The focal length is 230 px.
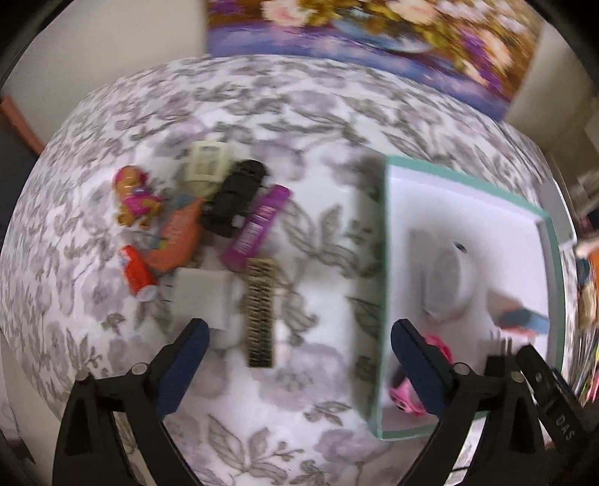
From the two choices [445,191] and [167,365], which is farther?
[445,191]

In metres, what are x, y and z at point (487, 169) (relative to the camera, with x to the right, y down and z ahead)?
(0.262, -0.121, 0.221)

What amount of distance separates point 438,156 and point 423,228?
114 mm

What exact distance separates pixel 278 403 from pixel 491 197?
30.4 centimetres

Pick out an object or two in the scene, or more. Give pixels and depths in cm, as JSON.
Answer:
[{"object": "orange packet", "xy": [180, 236], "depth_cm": 16.6}, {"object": "purple tube", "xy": [258, 224], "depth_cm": 18.0}, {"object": "white block", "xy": [202, 295], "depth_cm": 14.2}, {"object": "tray", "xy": [384, 299], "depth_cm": 15.5}, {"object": "pink figurine", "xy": [135, 194], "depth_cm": 17.6}, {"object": "black toy car", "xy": [234, 198], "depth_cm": 17.1}]

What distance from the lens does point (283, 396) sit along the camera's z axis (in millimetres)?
151

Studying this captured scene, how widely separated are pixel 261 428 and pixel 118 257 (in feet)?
0.684

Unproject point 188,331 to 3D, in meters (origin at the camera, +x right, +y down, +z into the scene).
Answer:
(-0.050, 0.034, 0.093)

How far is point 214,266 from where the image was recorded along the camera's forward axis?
0.181 metres

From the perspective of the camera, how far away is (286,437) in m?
0.140

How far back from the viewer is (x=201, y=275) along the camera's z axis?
0.150 metres

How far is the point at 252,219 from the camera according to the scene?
0.181 metres

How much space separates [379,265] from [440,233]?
7.5cm

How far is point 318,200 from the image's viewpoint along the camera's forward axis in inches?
7.82

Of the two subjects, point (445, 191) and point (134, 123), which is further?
point (134, 123)

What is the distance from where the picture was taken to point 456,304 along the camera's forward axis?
0.422 feet

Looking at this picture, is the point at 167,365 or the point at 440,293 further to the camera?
the point at 440,293

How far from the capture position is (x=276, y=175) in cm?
20.6
